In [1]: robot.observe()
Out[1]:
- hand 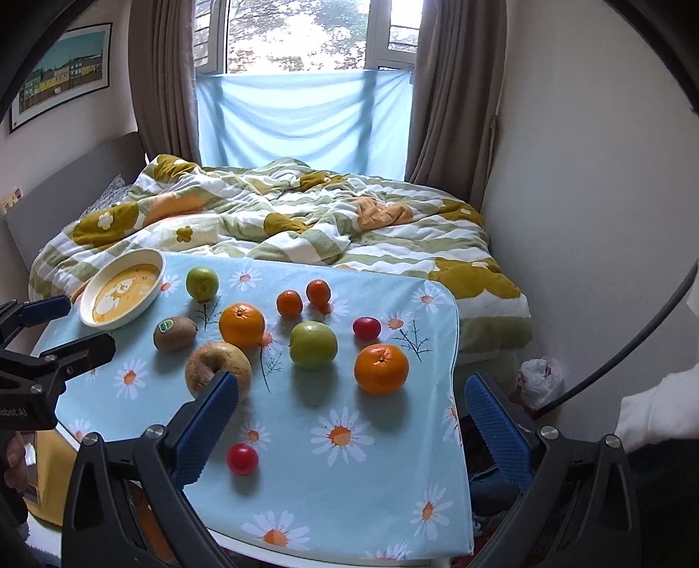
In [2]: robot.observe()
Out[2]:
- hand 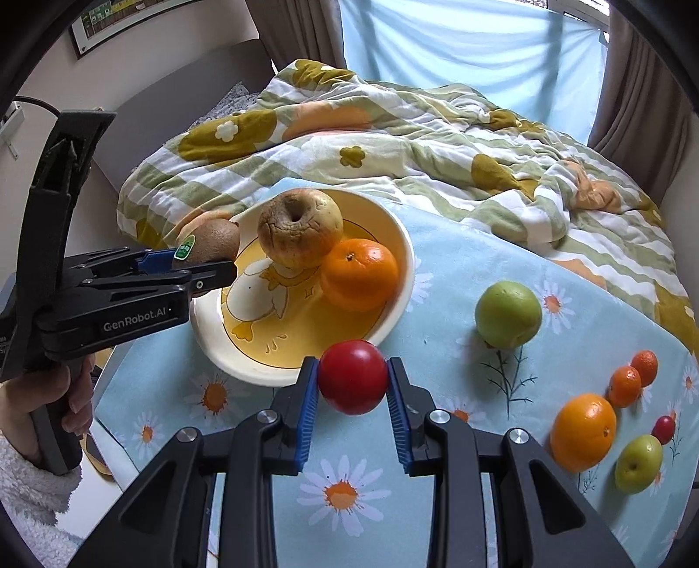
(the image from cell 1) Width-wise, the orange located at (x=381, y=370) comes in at 5.7 centimeters.
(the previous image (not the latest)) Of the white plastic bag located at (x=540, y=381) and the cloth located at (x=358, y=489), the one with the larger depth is the white plastic bag.
